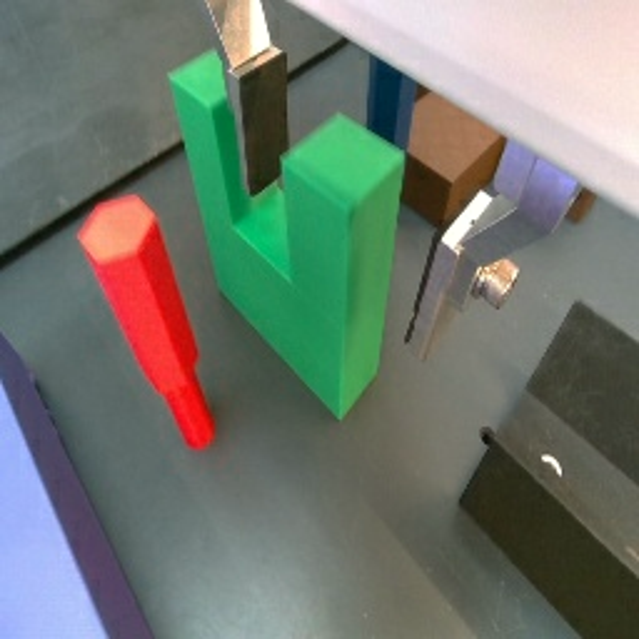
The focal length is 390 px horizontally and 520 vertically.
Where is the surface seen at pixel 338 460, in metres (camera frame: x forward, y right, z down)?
(0.186, 0.012, 0.049)

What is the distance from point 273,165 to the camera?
176 millimetres

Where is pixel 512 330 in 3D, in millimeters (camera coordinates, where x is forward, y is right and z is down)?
(219, 113, 4)

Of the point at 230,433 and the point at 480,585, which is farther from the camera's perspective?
the point at 230,433

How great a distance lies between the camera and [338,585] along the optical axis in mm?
160

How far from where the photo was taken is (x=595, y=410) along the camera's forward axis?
17.7 centimetres

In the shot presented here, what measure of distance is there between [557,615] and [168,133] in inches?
12.78

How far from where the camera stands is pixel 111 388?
20.8 cm

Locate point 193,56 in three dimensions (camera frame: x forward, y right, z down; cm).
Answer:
(31.1, -9.5, -16.0)

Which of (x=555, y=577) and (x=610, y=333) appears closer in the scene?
(x=555, y=577)

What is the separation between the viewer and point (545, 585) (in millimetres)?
152

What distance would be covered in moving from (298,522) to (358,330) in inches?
2.72

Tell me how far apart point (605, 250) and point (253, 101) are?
233mm

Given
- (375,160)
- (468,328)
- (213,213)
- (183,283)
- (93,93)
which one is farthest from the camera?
(93,93)

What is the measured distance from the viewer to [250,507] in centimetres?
17.6

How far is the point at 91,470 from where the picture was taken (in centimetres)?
18.6

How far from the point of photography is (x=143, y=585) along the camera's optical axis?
0.162m

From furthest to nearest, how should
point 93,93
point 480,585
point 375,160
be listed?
point 93,93 > point 480,585 > point 375,160

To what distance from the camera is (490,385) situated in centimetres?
20.3

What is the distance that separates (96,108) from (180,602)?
25.3 centimetres

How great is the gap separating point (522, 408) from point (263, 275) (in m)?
0.134

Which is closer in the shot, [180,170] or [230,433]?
[230,433]

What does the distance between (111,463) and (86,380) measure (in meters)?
0.044
